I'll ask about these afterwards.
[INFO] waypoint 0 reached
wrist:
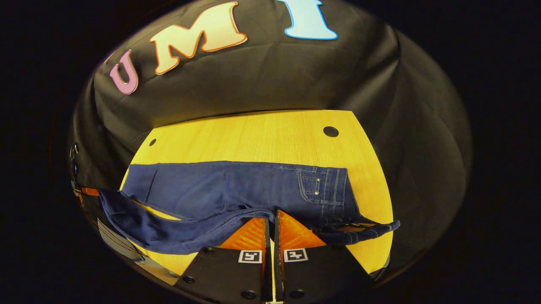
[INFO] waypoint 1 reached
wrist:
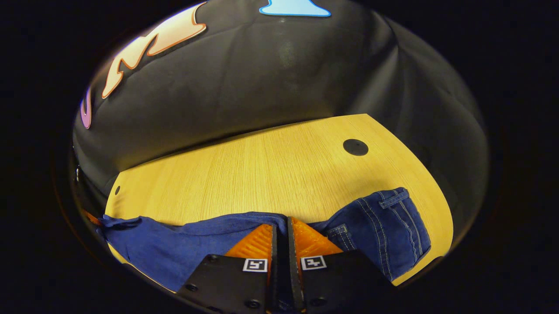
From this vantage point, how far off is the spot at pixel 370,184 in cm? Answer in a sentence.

I'd say 21.1 centimetres.

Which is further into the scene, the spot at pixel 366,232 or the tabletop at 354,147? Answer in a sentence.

The tabletop at 354,147 lies farther out.

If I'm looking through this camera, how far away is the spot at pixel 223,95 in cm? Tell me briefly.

Maybe 23.7 centimetres.

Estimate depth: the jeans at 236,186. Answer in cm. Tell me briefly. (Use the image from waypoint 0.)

About 33.9 centimetres.

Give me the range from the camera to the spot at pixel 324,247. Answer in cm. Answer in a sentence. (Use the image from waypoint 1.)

Its depth is about 7.9 centimetres.

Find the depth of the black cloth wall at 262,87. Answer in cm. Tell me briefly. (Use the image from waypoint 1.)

25.4 centimetres or so.

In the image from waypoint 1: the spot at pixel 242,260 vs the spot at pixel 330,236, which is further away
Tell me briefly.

The spot at pixel 330,236.

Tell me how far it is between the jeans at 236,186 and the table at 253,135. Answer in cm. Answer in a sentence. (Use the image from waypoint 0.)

I'd say 21.6 centimetres.

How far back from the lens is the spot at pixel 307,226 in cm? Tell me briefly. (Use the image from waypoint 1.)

11.6 centimetres or so.

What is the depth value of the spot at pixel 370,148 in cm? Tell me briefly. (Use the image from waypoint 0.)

Close to 38.4 centimetres.

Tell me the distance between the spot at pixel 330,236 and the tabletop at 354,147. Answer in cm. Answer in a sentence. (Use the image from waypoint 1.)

It comes to 22.7 centimetres.

